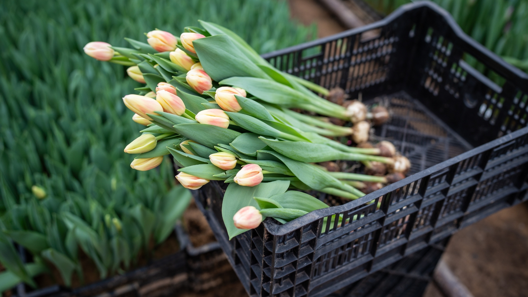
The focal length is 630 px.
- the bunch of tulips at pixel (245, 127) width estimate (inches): 9
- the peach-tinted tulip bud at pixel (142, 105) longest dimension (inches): 2
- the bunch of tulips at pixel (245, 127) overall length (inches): 18
